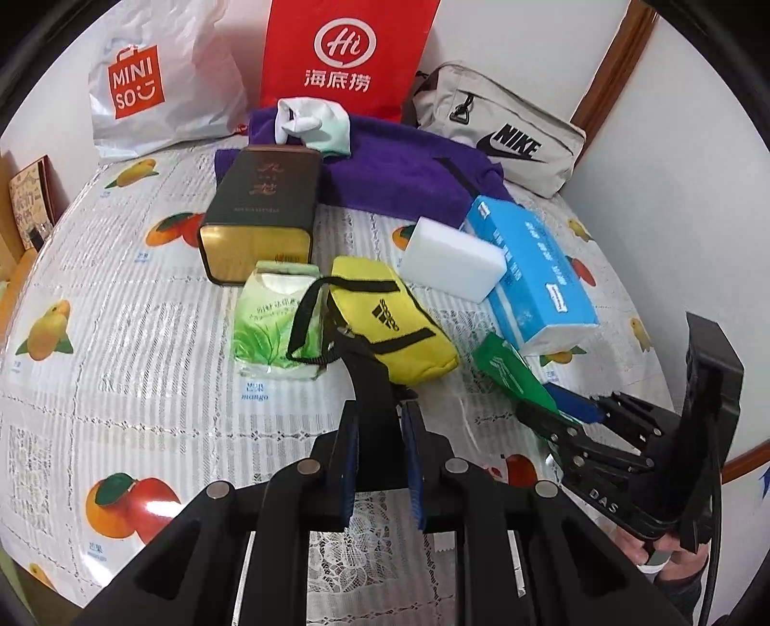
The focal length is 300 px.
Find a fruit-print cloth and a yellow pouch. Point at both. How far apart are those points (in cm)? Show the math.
Fruit-print cloth: pixel (148, 405), depth ≈ 14.5 cm
Yellow pouch: pixel (370, 301), depth ≈ 20.1 cm
Offset in the image plane ≈ 16.0 cm
Depth offset = 20.1 - 14.5 = 5.6 cm
Total distance = sqrt(offset in the image plane^2 + depth offset^2) = sqrt(16.0^2 + 5.6^2) = 17.0 cm
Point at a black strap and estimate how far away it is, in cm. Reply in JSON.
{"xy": [445, 162], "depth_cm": 40.4}
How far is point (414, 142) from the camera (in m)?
0.397
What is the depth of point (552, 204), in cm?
47.7
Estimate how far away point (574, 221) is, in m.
0.473
